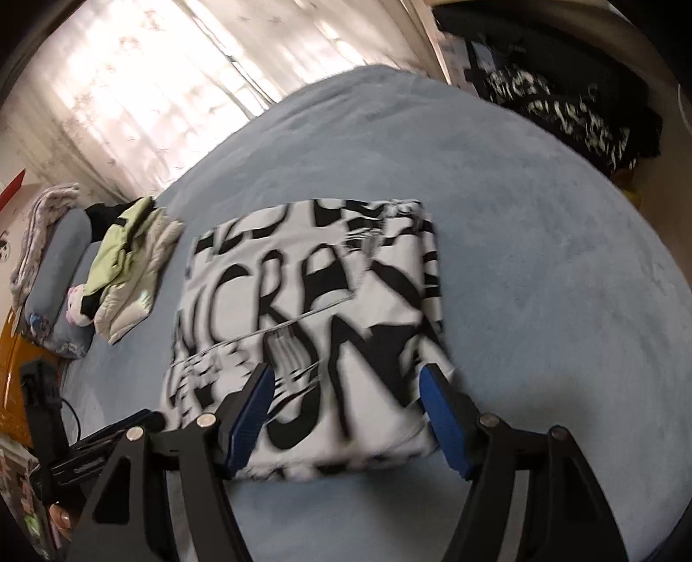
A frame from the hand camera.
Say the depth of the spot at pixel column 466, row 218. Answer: Approximately 23 centimetres
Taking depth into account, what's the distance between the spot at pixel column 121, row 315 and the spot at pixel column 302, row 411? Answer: Approximately 57 centimetres
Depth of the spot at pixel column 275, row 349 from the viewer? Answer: Approximately 19 centimetres
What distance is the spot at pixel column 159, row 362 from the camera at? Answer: Approximately 34 centimetres
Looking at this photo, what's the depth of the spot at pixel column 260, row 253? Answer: Approximately 24 centimetres
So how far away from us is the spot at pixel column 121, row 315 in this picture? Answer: Approximately 44 centimetres
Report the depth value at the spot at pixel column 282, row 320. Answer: Approximately 20 centimetres
